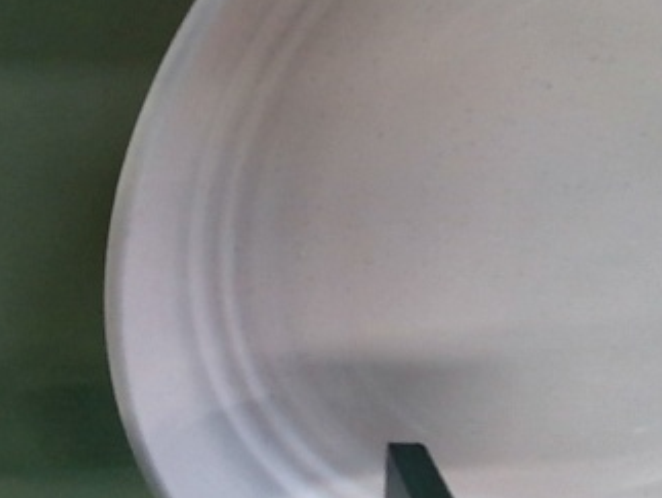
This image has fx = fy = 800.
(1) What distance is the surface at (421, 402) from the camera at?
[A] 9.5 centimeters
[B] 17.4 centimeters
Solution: [B] 17.4 centimeters
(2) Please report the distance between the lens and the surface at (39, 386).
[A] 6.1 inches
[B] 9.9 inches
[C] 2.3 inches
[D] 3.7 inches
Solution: [A] 6.1 inches
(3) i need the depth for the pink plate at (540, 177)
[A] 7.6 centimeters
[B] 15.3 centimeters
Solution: [B] 15.3 centimeters
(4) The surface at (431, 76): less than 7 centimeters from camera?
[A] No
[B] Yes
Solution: [A] No
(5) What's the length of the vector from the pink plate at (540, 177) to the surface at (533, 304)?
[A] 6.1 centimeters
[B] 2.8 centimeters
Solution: [B] 2.8 centimeters
